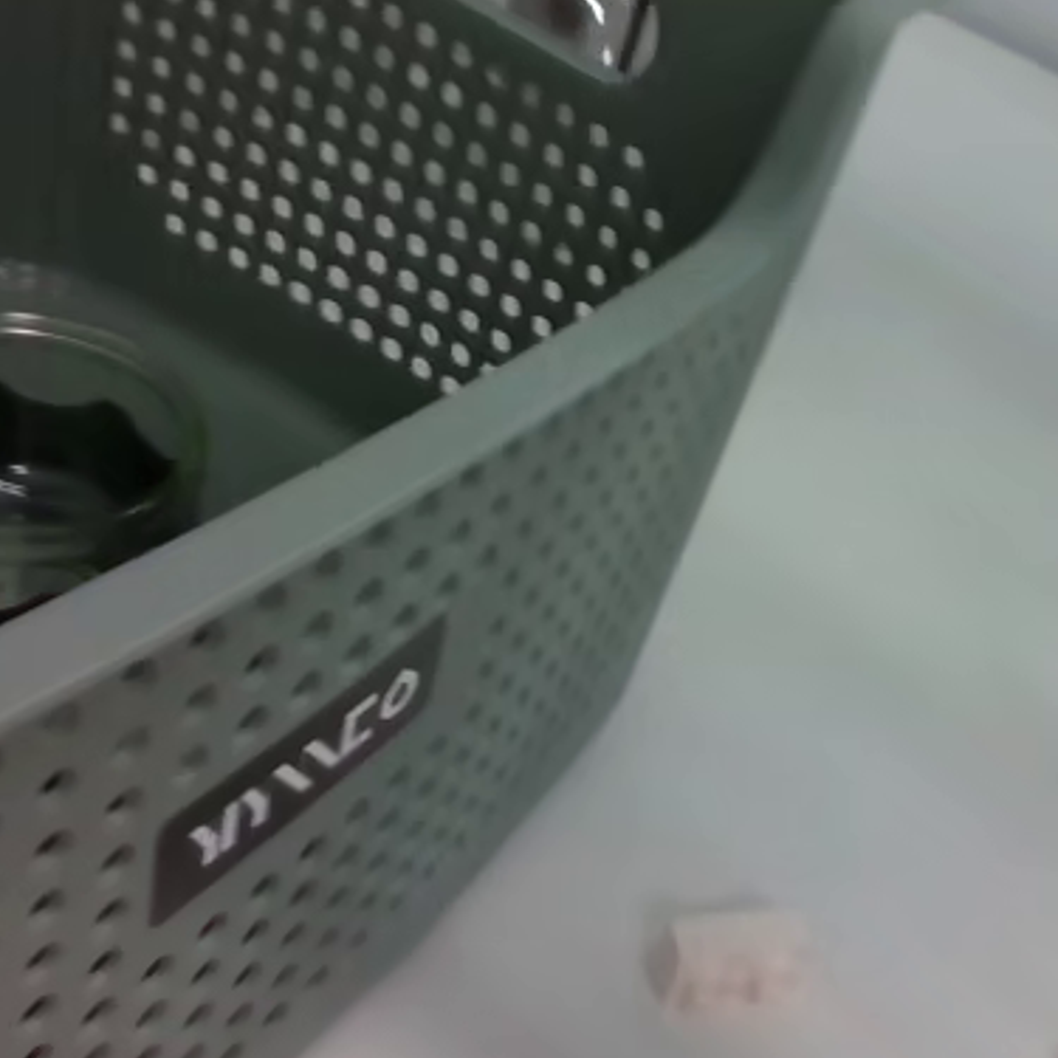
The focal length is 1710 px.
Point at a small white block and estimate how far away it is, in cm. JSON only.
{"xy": [723, 960], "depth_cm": 35.0}
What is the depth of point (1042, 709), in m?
0.459
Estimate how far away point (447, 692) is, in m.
0.270
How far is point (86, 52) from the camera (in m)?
0.439
